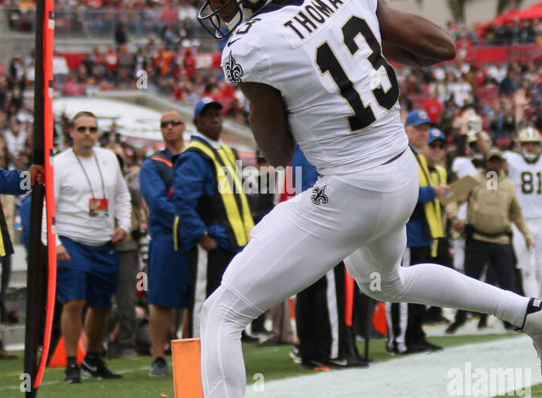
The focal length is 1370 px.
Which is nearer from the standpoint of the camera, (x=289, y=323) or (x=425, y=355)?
(x=425, y=355)

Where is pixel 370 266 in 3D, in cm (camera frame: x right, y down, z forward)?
(37, 25, 517)

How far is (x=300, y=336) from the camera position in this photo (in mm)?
10708

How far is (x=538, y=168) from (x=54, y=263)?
8434 millimetres

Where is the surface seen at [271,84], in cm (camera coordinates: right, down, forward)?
(0, -38, 456)

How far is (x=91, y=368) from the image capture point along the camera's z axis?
1046cm

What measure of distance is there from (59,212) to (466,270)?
494 centimetres

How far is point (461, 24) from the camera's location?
57.0 meters

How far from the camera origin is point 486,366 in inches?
394

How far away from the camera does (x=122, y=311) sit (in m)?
13.1

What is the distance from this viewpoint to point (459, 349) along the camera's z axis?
12037 mm

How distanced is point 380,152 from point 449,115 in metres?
27.1

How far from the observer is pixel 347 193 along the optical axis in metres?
4.71

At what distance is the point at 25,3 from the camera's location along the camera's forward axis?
3527 cm

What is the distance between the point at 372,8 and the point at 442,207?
9069 millimetres

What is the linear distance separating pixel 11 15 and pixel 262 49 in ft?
97.3

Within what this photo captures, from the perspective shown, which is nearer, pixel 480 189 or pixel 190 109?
pixel 480 189

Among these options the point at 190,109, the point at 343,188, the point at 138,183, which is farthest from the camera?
the point at 190,109

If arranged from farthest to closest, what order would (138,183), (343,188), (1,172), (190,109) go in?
(190,109) > (138,183) > (1,172) > (343,188)

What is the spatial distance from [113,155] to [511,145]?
1435 centimetres

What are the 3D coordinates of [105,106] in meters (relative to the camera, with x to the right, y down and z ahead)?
(-3.76, -2.11, 31.19)

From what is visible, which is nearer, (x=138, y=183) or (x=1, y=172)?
(x=1, y=172)

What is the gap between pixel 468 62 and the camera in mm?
38288
